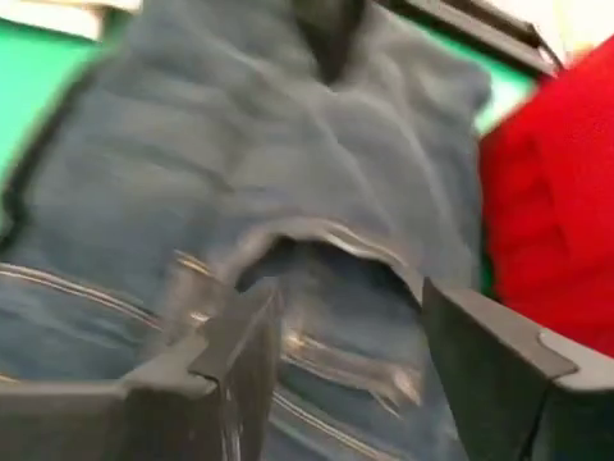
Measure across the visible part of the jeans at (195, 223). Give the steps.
Real span ≈ 23.1 cm
Edge pixels: (25, 212), (478, 243)
Span in pixels = √((478 - 25)² + (243 - 212)²) = 454 px
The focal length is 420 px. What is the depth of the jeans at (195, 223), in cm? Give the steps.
Depth = focal length × real span / span in pixels = 420 × 23.1 / 454 = 21.4 cm
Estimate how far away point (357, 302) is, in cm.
21.0
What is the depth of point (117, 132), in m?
0.192
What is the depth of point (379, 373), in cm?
20.1
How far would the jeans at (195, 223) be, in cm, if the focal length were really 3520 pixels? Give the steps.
Depth = focal length × real span / span in pixels = 3520 × 23.1 / 454 = 179.1 cm
